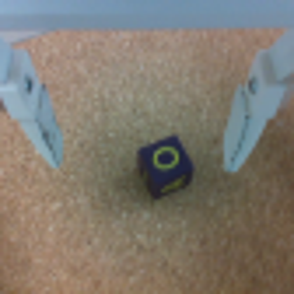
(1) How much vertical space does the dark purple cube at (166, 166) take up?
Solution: ~36 mm
